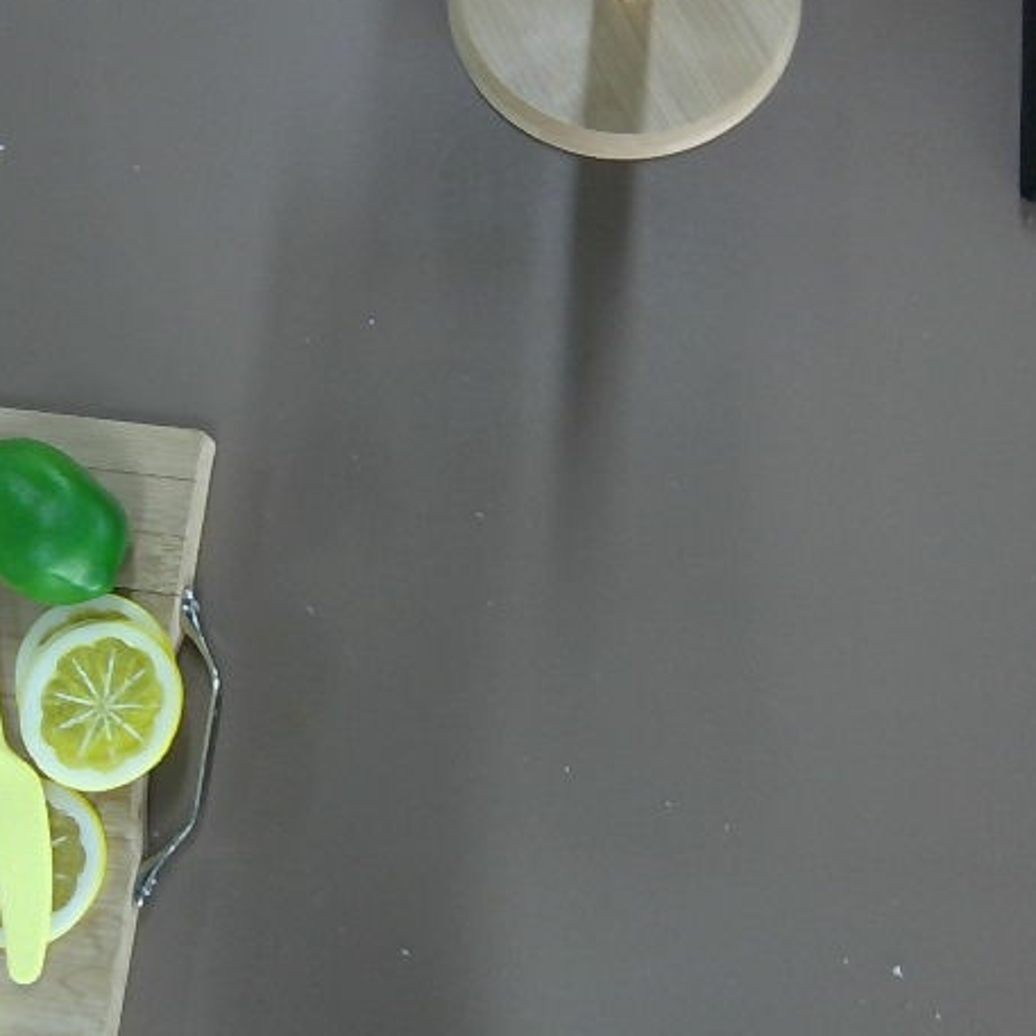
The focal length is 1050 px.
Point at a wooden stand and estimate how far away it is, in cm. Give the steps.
Position in the image: (610, 51)
Edges: (459, 53), (790, 53)
Span in the image = 790 - 459 = 331 px
Actual span ≈ 13.8 cm
Distance = focal length · actual span / span in the image = 1050 · 13.8 / 331 = 43.8 cm
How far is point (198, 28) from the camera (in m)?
0.458
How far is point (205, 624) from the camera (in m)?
0.407
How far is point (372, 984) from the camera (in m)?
0.379
